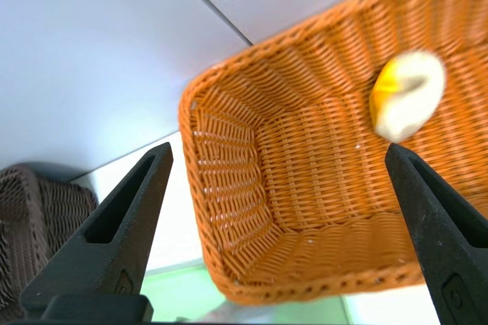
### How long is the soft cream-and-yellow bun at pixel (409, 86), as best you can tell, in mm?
I make the soft cream-and-yellow bun at pixel (409, 86) about 74mm.

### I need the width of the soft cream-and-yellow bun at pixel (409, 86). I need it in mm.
52mm

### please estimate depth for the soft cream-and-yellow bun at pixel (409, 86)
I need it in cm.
The soft cream-and-yellow bun at pixel (409, 86) sits about 23.2cm away.

